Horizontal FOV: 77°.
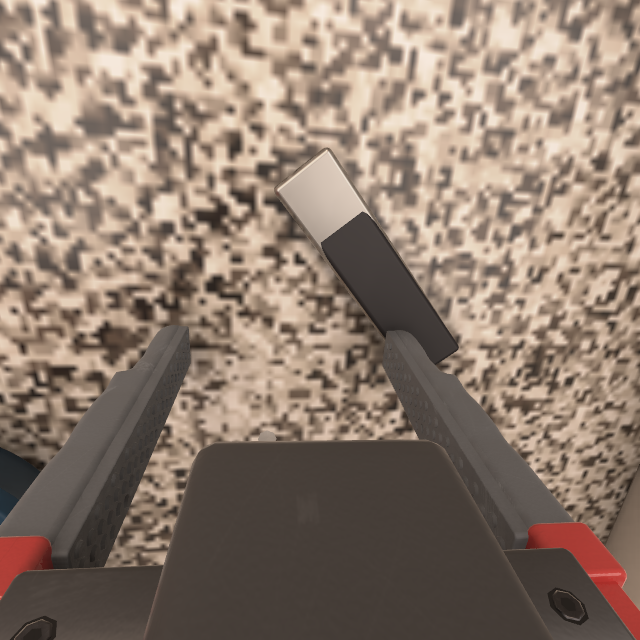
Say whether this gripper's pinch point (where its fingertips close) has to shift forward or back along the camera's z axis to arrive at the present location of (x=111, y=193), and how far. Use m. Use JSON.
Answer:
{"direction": "back", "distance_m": 0.020}

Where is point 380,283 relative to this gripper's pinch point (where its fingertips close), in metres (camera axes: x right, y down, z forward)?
(0.037, -0.026, -0.004)

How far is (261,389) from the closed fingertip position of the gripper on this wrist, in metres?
0.031

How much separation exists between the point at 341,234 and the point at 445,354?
69mm

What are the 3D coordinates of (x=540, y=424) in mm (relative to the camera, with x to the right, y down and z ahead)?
(118, 56, 216)

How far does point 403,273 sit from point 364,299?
0.019 m

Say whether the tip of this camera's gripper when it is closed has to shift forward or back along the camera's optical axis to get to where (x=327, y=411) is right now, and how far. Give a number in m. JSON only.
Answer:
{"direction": "forward", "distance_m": 0.027}

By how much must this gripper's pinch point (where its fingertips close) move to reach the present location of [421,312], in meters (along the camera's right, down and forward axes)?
(0.055, -0.014, 0.000)

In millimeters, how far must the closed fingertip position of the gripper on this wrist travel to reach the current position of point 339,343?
26

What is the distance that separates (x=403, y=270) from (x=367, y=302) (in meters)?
0.019

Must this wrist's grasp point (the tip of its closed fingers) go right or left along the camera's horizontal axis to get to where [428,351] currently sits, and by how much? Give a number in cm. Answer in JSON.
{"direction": "right", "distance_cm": 5.9}

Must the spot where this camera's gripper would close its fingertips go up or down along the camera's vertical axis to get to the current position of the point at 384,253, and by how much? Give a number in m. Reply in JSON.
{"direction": "up", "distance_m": 0.037}

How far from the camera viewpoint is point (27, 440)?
180mm

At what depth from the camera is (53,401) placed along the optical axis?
0.175 metres

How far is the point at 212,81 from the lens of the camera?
139mm

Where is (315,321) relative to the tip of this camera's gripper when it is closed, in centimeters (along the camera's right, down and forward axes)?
(1.1, -1.0, 0.9)

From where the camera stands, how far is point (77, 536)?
0.234ft

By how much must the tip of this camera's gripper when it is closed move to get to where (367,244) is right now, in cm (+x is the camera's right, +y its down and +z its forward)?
(3.1, -4.1, -0.9)

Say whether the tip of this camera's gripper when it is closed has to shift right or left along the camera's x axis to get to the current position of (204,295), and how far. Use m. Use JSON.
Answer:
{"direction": "left", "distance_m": 0.035}

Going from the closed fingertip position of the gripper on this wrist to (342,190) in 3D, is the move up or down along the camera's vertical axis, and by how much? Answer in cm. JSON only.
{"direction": "up", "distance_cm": 6.0}
